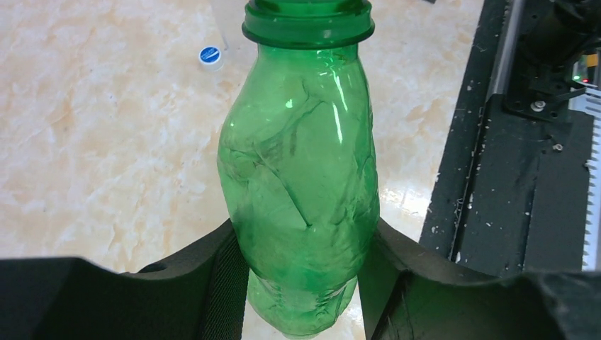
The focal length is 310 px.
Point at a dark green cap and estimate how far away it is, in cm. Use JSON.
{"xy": [286, 24], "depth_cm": 8.2}
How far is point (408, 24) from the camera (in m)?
0.415
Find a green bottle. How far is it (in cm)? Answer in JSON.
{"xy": [297, 156], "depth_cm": 9.0}
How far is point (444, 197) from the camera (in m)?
0.338
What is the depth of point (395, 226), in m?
0.327
